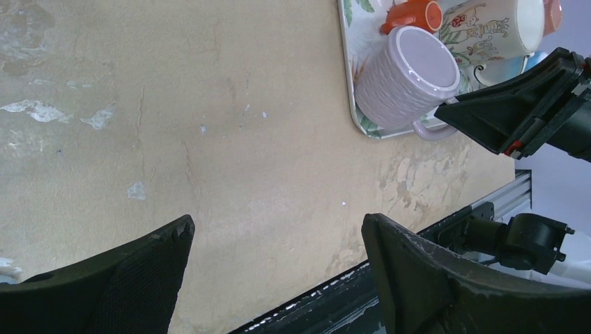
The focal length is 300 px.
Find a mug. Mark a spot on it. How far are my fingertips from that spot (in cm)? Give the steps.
Where the fingertips would meet: at (284, 220), depth ≈ 14.8 cm
Mug: at (407, 83), depth ≈ 32.7 cm
Forward = object depth - fingertip depth = 32.7 - 14.8 = 17.9 cm
Right of the fingertips ≈ 12.6 cm
Down from the fingertips ≈ -12.0 cm
Straight-line distance = sqrt(forward^2 + right^2 + down^2) = sqrt(17.9^2 + 12.6^2 + (-12.0)^2) = 25.0 cm
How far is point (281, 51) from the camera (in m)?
0.344
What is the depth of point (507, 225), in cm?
50.7
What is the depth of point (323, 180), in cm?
39.0
